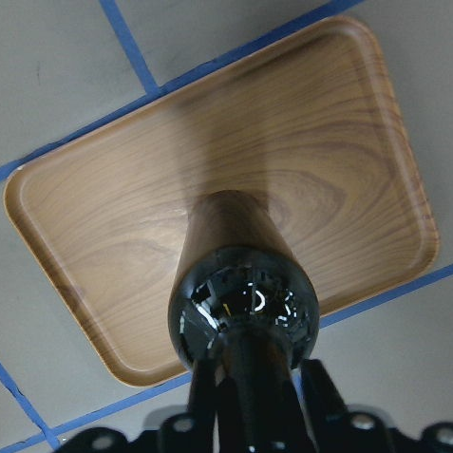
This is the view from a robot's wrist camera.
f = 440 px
### Sideways adjustment for the brown wooden tray @ (295, 125)? (in centimeters) No need to be exact. Write numbers in words.
Right four centimetres.

### How far does the TCP still need to travel forward to reach the level of the brown wooden tray @ (295, 125)? (in centimeters) No need to be exact. Write numbers in words.
Twenty centimetres.

